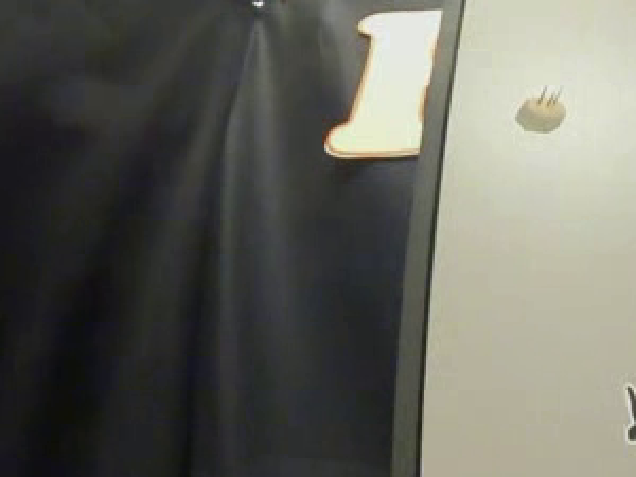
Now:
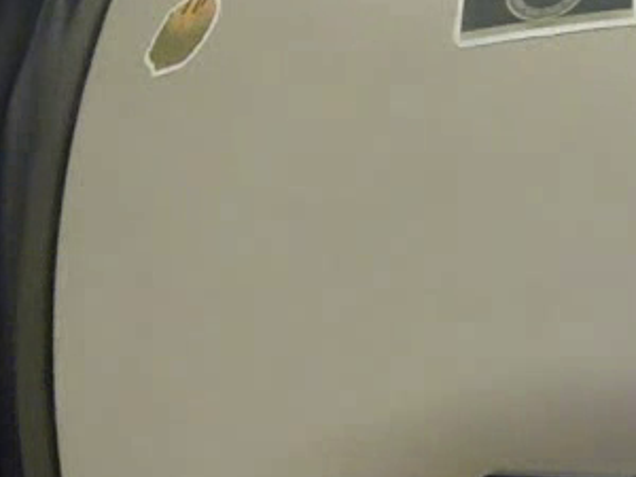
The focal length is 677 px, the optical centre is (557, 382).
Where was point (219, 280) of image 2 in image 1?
[620, 261]
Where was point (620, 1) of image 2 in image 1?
out of view
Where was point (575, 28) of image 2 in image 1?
out of view
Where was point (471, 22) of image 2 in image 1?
out of view
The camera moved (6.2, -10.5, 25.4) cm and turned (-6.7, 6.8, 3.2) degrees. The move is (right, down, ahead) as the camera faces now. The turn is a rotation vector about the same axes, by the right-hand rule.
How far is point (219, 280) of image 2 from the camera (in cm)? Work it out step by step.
Same point in image 1: (620, 261)
Lens distortion: too large to triangulate
Depth by eye ≈ 14.0 cm
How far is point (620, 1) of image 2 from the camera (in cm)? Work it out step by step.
Same point in image 1: out of view, so can't triangulate
Depth by eye ≈ 13.5 cm
